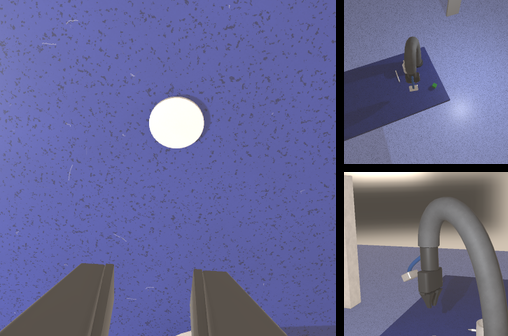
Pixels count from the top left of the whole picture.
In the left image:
What's the vertical misalignment between the gripper heading and the coin located at (x=176, y=122), seen in the wrist cam? Tell me briefly.
=> Estimate: 2 millimeters up.
How far forward of the tool tip is the coin located at (x=176, y=122), along the tool axis? Tell me briefly.
=> 107 millimeters forward.
Sideways move to line up with the coin located at (x=176, y=122), please. Tell me briefly.
=> Looks like 7 millimeters right.
